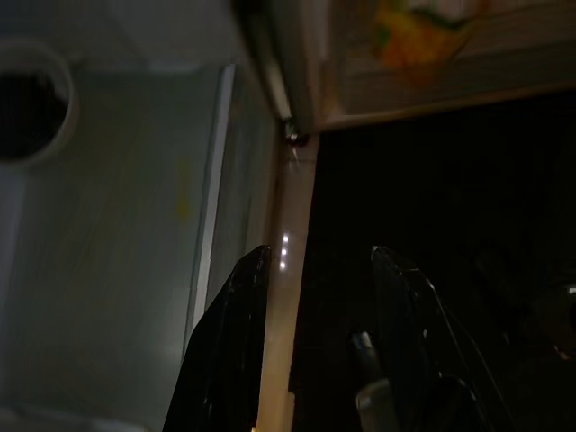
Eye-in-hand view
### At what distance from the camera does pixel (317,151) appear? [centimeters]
Somewhere near 75.8cm.

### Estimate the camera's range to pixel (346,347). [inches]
Somewhere near 27.6in.

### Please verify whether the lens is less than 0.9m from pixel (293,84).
Yes

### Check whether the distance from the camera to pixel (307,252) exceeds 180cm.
No

